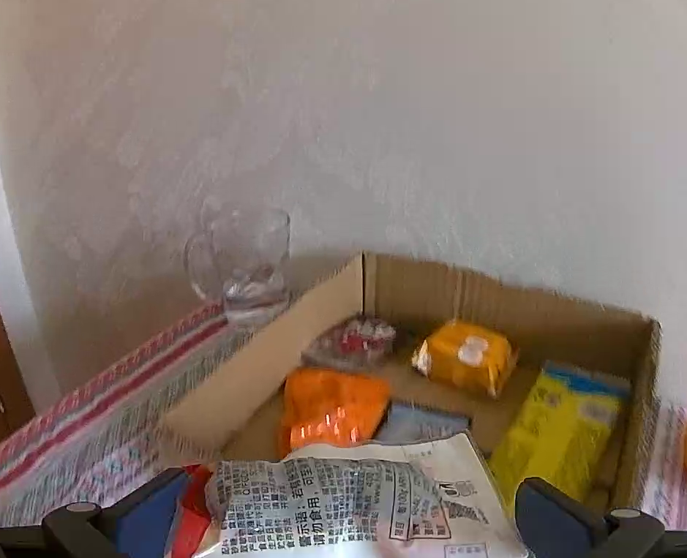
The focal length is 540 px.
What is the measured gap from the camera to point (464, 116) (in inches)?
15.85

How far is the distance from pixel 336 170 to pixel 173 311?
1.073 ft

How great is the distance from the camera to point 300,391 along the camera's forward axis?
37.7 cm

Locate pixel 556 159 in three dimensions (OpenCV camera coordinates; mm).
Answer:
(156, -93, 378)

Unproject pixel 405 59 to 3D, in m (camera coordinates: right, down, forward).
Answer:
(0.048, -0.176, 0.408)

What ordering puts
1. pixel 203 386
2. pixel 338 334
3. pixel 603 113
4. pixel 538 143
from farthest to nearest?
1. pixel 338 334
2. pixel 538 143
3. pixel 603 113
4. pixel 203 386

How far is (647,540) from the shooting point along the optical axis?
7.4cm

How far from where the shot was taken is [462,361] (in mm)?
383

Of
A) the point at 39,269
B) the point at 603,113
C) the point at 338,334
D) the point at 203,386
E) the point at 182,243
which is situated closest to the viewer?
the point at 203,386

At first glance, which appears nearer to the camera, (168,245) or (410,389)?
(410,389)

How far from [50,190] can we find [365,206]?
0.54 metres

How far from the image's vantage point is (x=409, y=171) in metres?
0.45

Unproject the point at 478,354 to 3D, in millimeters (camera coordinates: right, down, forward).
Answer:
(99, 54, 386)

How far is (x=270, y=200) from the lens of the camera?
533mm

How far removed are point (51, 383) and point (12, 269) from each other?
260 mm

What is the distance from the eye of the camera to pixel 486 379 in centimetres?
37.3

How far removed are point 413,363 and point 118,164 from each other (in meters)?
0.46

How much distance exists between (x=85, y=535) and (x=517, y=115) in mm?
387

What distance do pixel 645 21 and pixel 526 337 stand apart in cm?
26.1

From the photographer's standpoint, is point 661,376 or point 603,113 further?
point 661,376

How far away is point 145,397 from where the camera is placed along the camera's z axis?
41.6 cm

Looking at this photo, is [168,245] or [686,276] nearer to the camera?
[686,276]

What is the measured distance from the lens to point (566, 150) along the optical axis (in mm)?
371
